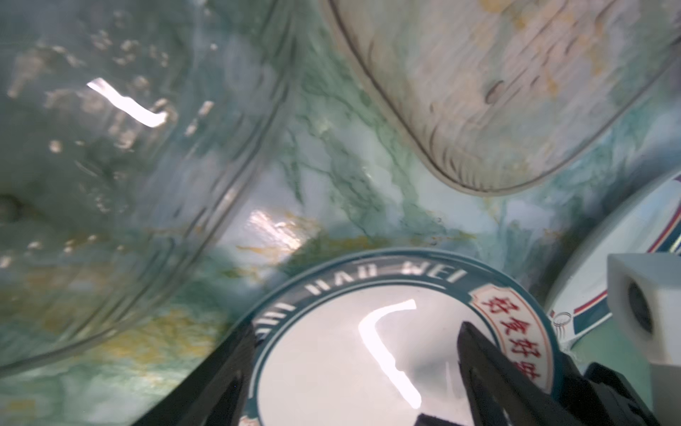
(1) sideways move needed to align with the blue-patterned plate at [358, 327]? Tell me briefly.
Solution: Probably 0.2 cm right.
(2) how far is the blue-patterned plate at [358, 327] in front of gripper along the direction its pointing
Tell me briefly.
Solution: The blue-patterned plate at [358, 327]: 1.5 cm.
